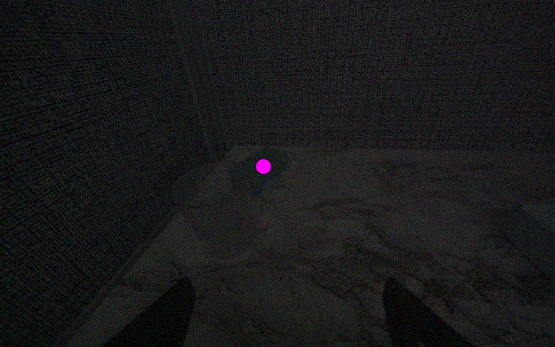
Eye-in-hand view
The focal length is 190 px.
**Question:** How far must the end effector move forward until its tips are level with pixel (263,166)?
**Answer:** about 26.6 cm

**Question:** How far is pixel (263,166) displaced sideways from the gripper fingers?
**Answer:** left: 3.5 cm

